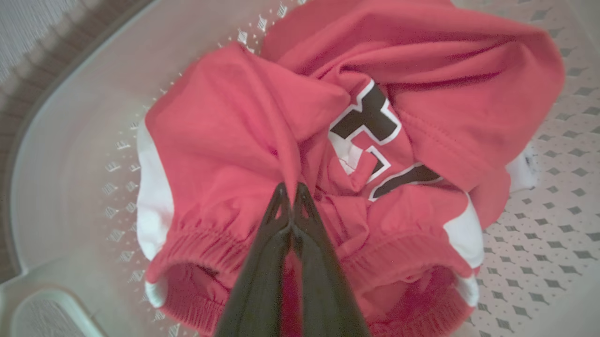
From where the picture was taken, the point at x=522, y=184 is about 174 millimeters away.
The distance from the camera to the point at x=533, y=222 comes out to 158 millimeters.
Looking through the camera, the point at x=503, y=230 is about 173 millimeters away.
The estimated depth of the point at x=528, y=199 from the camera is 168 millimeters.
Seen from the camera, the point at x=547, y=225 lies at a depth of 149 millimeters.
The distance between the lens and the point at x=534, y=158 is 161 millimeters.
